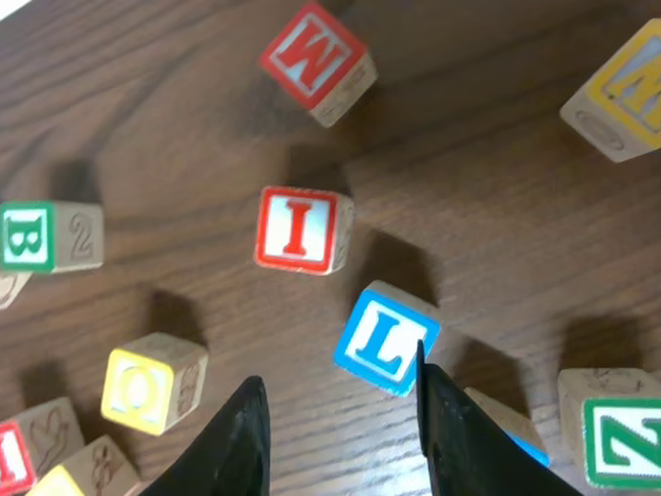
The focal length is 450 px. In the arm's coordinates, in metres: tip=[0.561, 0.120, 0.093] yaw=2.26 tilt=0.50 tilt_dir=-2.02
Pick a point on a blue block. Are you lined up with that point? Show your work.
Blue block: pixel (387, 325)
Spot straight below the gripper: (372, 348)
Gap right in the picture ~ 0.005 m
Gap up in the picture ~ 0.008 m
Picture right, in the arm's axes = (cos(yaw), sin(yaw)) = (cos(2.26), sin(2.26)) = (-0.636, 0.772)
Picture up, in the arm's axes = (-sin(yaw), cos(yaw)) = (-0.772, -0.636)
Move = gap right * picture right + gap up * picture up = 0.005 * (-0.636, 0.772) + 0.008 * (-0.772, -0.636) = (-0.009, -0.001) m
Goal = tip + move = (0.561, 0.120) + (-0.009, -0.001) = (0.552, 0.119) m
Length of the move = sqrt((-0.009)**2 + (-0.001)**2) = 0.009 m
Lined up (within 0.02 m)? 0.009 < 0.02, so yes
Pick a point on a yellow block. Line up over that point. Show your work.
Yellow block: pixel (137, 393)
Spot straight below the gripper: (372, 348)
Gap right in the picture ~ -0.097 m
Gap up in the picture ~ -0.024 m
Picture right, in the arm's axes = (cos(yaw), sin(yaw)) = (cos(2.26), sin(2.26)) = (-0.636, 0.772)
Picture up, in the arm's axes = (-sin(yaw), cos(yaw)) = (-0.772, -0.636)
Move = gap right * picture right + gap up * picture up = -0.097 * (-0.636, 0.772) + (-0.024) * (-0.772, -0.636) = (0.080, -0.060) m
Goal = tip + move = (0.561, 0.120) + (0.080, -0.060) = (0.641, 0.060) m
Length of the move = sqrt(0.080**2 + (-0.060)**2) = 0.100 m
Lined up already (within 0.02 m)? 0.100 >= 0.02, so no
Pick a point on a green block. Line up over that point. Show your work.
Green block: pixel (635, 429)
Spot straight below the gripper: (372, 348)
Gap right in the picture ~ 0.084 m
Gap up in the picture ~ -0.022 m
Picture right, in the arm's axes = (cos(yaw), sin(yaw)) = (cos(2.26), sin(2.26)) = (-0.636, 0.772)
Picture up, in the arm's axes = (-sin(yaw), cos(yaw)) = (-0.772, -0.636)
Move = gap right * picture right + gap up * picture up = 0.084 * (-0.636, 0.772) + (-0.022) * (-0.772, -0.636) = (-0.036, 0.079) m
Goal = tip + move = (0.561, 0.120) + (-0.036, 0.079) = (0.525, 0.199) m
Length of the move = sqrt((-0.036)**2 + 0.079**2) = 0.087 m
Lined up already (within 0.02 m)? 0.087 >= 0.02, so no
